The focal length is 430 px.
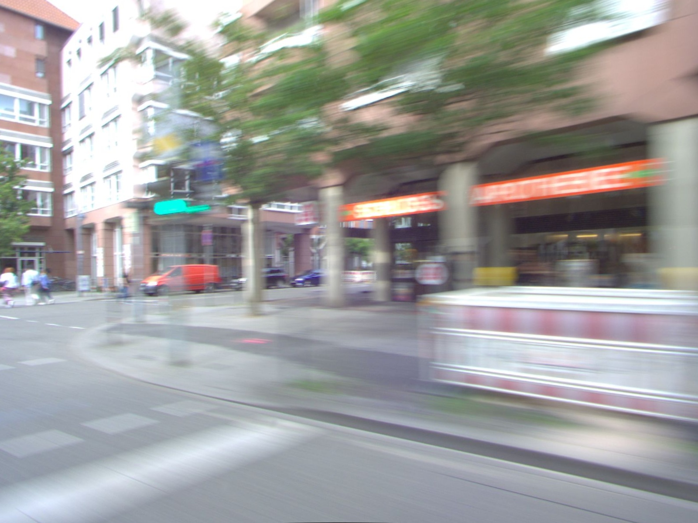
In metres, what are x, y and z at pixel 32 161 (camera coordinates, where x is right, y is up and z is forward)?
(-23.21, 7.05, 30.92)

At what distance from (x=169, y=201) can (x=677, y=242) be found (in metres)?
9.69

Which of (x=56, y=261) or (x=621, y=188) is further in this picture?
(x=56, y=261)

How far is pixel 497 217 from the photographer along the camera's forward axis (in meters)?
14.1

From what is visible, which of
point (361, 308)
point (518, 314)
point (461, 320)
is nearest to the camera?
point (518, 314)

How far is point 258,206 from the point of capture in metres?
15.4

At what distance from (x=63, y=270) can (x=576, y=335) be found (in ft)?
137

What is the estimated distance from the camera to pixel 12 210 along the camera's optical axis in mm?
29352

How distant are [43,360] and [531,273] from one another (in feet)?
32.4

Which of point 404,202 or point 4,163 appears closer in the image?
point 404,202

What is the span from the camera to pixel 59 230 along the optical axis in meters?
36.1

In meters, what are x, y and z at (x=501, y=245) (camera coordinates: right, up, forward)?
(4.91, 0.49, 14.00)

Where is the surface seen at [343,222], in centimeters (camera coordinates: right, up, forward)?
(-20, 134, 1528)

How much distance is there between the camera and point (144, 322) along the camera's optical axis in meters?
12.1

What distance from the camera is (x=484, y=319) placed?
15.2 feet

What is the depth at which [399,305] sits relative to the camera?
15.6 m

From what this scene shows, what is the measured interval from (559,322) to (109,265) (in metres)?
32.7

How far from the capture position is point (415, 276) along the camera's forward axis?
648 inches

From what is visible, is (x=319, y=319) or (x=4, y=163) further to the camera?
(x=4, y=163)

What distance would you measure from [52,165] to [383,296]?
33.6 meters

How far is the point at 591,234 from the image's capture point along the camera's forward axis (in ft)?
46.4

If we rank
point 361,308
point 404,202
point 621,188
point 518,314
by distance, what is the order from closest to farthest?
1. point 518,314
2. point 621,188
3. point 404,202
4. point 361,308

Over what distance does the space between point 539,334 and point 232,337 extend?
677 cm
